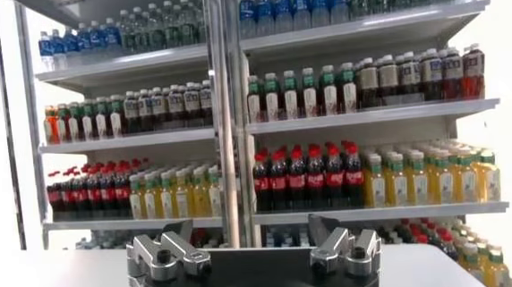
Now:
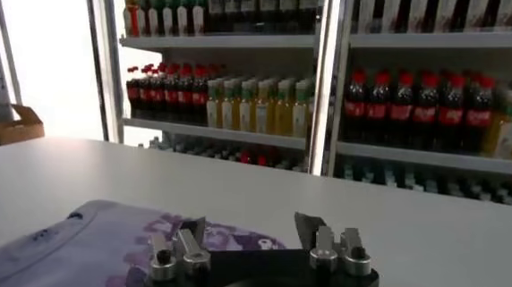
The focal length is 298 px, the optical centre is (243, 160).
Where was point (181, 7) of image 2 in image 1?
[99, 115]
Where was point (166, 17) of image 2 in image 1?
[85, 124]
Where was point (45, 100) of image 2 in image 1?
out of view
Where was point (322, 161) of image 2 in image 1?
[239, 234]
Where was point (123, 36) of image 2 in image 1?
[44, 144]
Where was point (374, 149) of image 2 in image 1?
[283, 216]
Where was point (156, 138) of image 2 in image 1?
[83, 238]
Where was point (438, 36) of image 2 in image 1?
[312, 119]
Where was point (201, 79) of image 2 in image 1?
[123, 175]
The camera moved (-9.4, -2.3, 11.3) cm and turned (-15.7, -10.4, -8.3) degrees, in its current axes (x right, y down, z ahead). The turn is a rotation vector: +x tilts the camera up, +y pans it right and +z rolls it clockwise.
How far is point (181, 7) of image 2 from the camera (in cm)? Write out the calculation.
In image 1: (99, 115)
Lens distortion: small
Corrected for the turn = (99, 115) rotated by (15.7, 10.4, 8.3) degrees = (165, 14)
Disparity in x = 165 - 181 = -16 px
Pixels from centre = 165 - 243 = -78 px
Depth = (focal length * move right - pixels from centre * move ahead) / disparity = (298 * (-9.4) - (-78) * 11.3) / (-16) = (-2801.2 - (-881.4)) / (-16) = -1919.8 / (-16) = 120.0 cm
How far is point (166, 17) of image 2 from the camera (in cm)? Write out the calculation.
In image 1: (85, 124)
Lens distortion: small
Corrected for the turn = (85, 124) rotated by (15.7, 10.4, 8.3) degrees = (152, 23)
Disparity in x = 152 - 166 = -14 px
Pixels from centre = 152 - 243 = -91 px
Depth = (focal length * move right - pixels from centre * move ahead) / disparity = (298 * (-9.4) - (-91) * 11.3) / (-14) = (-2801.2 - (-1028.3)) / (-14) = -1772.9 / (-14) = 126.6 cm
